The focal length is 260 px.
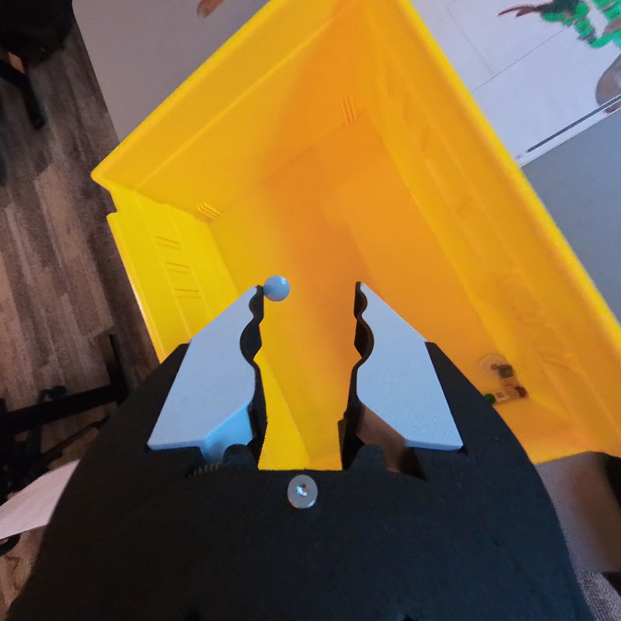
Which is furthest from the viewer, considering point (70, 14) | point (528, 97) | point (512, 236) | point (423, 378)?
point (70, 14)

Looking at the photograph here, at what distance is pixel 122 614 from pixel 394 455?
0.184 ft

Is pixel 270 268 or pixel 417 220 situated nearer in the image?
pixel 417 220

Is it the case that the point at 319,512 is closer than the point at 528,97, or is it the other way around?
the point at 319,512

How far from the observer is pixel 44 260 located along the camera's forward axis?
1.468 meters

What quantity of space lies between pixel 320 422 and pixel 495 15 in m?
0.352

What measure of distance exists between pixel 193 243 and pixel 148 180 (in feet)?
0.187

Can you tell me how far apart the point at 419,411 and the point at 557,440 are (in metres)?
0.145

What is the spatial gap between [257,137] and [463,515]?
24.8 cm

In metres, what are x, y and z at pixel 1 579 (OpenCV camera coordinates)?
(-1.951, 1.702, 1.647)

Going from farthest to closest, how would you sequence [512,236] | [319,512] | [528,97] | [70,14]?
[70,14]
[528,97]
[512,236]
[319,512]

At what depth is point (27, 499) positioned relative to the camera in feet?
2.503

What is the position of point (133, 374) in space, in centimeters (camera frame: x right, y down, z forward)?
(-86.7, 31.1, 127.5)

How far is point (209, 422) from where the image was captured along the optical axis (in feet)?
0.219

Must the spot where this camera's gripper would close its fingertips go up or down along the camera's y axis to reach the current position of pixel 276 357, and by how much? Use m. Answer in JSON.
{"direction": "down", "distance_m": 0.060}

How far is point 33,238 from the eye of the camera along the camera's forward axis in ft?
4.920

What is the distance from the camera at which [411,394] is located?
0.242 feet

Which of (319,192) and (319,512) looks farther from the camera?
(319,192)

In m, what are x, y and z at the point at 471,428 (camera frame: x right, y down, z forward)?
(0.040, 0.029, 0.065)

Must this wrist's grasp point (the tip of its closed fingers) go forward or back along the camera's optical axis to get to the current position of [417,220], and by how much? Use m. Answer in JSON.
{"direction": "forward", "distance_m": 0.059}

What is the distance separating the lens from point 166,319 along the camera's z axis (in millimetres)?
181

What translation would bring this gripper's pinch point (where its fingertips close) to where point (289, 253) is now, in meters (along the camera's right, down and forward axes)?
(-0.019, -0.039, 0.094)

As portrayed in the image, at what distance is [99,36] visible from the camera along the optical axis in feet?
1.063

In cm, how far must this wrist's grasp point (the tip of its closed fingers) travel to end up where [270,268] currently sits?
11.1

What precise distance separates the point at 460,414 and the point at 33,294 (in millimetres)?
2180

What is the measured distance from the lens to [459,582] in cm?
4.0

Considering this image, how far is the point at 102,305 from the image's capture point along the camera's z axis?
4.366 feet
